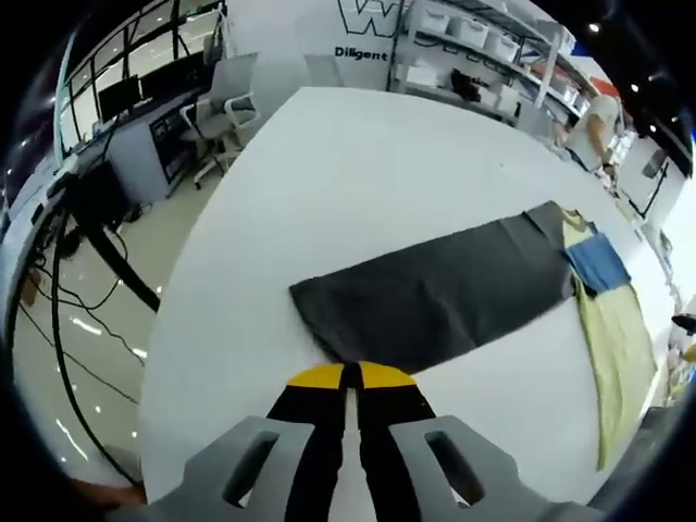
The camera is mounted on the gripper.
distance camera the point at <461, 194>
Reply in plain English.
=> 27.7 centimeters.
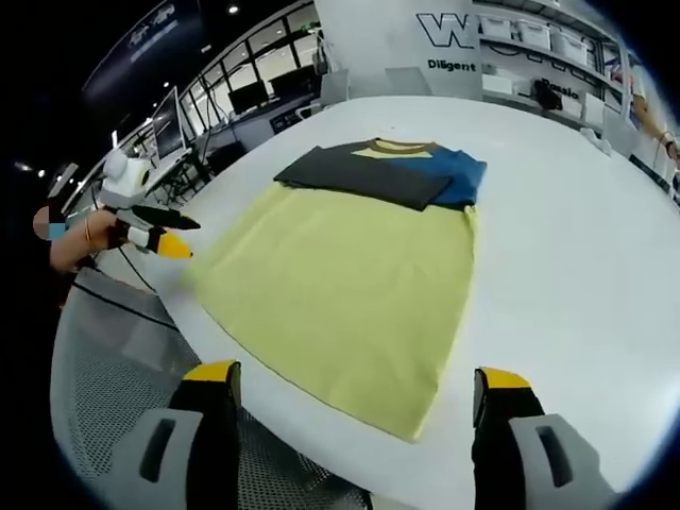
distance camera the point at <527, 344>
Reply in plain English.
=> 13.4 centimeters.
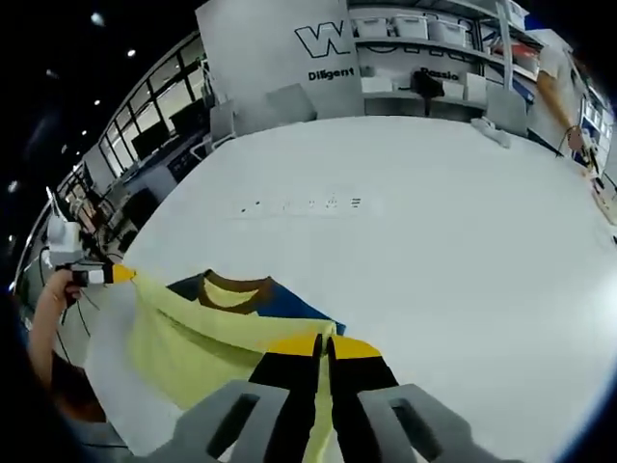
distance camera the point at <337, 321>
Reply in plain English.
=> 21.9 centimeters.
